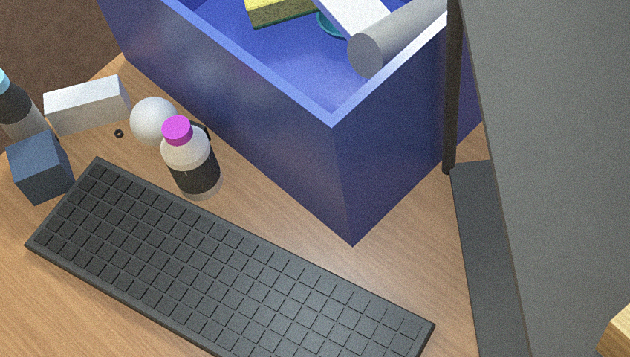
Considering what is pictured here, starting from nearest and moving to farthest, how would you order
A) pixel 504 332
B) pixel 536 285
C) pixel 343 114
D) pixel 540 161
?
pixel 536 285 → pixel 540 161 → pixel 343 114 → pixel 504 332

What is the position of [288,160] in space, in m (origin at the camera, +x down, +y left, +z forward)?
(-0.018, 0.026, 0.789)

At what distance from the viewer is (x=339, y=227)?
818 mm

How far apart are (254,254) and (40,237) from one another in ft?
0.79

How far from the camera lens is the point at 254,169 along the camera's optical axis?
0.90 m

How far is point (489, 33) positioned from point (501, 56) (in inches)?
0.93

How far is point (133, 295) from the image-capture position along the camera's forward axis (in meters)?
0.81

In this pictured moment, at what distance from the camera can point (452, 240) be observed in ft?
2.70

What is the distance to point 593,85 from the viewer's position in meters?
0.56

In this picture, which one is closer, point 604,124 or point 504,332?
point 604,124

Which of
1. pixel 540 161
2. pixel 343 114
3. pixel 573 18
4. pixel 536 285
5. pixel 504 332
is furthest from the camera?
pixel 504 332

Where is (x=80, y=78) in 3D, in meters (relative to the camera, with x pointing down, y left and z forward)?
(-0.188, 0.442, 1.491)

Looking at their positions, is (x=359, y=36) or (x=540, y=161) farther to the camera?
(x=359, y=36)

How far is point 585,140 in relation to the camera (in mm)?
537

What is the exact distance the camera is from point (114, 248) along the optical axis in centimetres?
84.5

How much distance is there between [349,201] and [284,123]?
10.0cm

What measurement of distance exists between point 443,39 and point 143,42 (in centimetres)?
36.0

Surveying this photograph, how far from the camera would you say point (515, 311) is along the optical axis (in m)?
0.76

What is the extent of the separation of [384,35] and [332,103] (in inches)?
7.38

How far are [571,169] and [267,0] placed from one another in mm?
518

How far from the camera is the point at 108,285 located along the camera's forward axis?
826 millimetres

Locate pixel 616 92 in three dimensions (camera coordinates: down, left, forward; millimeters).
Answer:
(-60, -211, 554)

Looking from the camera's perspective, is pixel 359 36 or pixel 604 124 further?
pixel 359 36
